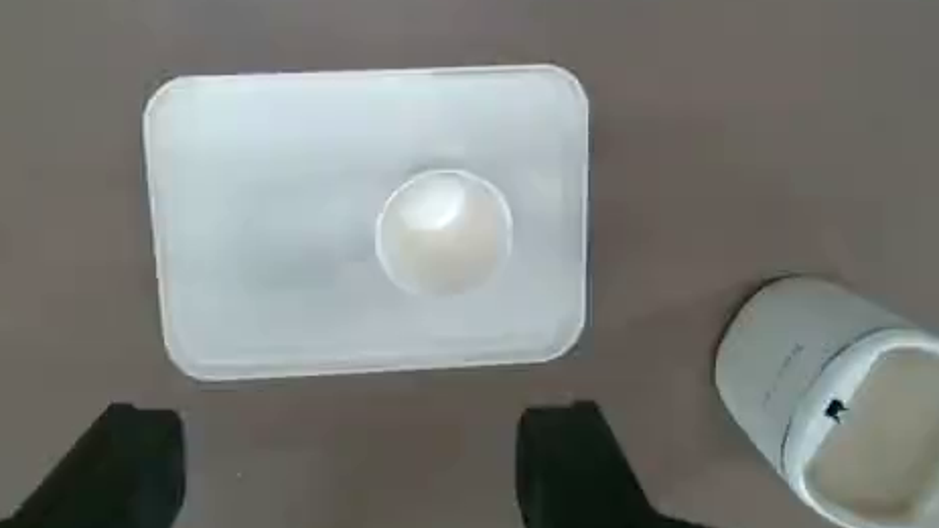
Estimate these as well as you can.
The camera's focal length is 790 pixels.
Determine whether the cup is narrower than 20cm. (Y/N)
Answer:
Y
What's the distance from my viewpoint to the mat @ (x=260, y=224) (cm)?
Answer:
It's 55.2cm away.
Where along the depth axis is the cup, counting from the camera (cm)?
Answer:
Around 56.0cm.
